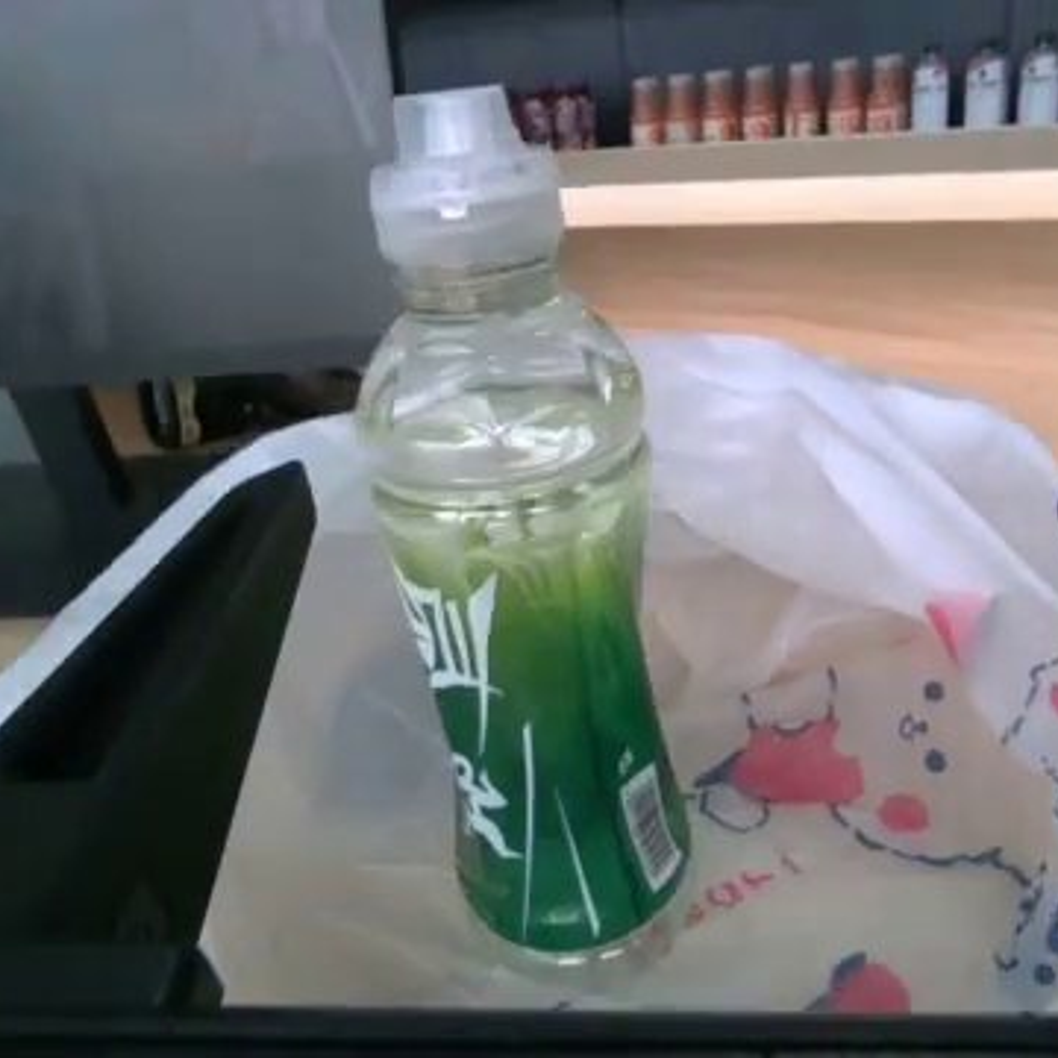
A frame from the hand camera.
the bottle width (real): 6.0 centimeters
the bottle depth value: 21.9 centimeters
